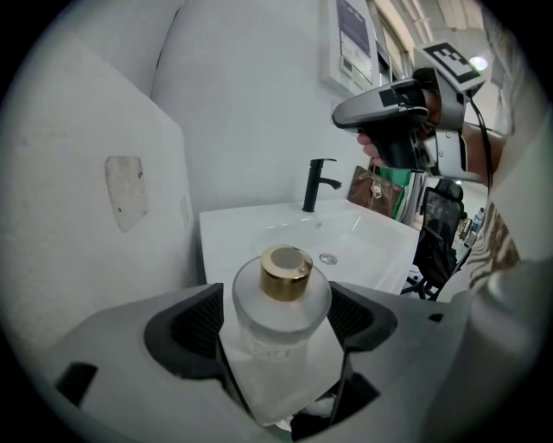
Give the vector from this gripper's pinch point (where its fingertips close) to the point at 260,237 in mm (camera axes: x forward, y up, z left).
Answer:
(204, 13, 46)

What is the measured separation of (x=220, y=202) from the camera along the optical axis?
0.387 metres

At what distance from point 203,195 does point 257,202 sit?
7.08 inches

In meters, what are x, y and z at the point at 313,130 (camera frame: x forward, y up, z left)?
(0.439, 0.353, -0.145)

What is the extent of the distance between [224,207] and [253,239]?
18.1 centimetres

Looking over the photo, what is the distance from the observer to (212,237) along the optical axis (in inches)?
10.26

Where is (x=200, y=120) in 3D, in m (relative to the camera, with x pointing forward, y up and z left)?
(0.265, 0.263, 0.200)

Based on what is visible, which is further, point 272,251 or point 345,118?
point 345,118

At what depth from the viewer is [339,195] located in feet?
2.166

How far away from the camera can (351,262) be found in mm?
387

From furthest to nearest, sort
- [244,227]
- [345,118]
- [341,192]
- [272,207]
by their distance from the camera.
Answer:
[341,192], [272,207], [244,227], [345,118]

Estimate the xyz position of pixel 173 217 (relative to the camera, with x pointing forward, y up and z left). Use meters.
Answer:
(0.193, 0.005, 0.179)

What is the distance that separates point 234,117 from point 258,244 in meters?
0.358

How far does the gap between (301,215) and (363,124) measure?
0.313m

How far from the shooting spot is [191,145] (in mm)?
281

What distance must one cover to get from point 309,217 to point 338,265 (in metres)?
0.177

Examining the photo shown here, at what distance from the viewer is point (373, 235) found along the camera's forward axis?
46.0 centimetres

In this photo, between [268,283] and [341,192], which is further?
[341,192]

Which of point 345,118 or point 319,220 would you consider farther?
point 319,220

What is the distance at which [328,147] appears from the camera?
506mm

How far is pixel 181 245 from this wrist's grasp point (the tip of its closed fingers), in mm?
221

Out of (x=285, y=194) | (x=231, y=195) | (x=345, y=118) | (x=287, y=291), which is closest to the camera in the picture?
(x=287, y=291)

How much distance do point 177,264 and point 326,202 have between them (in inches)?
23.05

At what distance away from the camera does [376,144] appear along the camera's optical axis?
0.412 ft

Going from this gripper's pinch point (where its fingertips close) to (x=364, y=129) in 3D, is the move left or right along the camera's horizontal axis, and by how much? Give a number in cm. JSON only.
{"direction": "right", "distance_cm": 10.2}

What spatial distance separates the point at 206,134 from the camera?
0.290 meters

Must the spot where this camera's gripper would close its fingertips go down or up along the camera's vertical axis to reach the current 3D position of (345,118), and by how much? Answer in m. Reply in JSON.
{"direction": "up", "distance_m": 0.175}
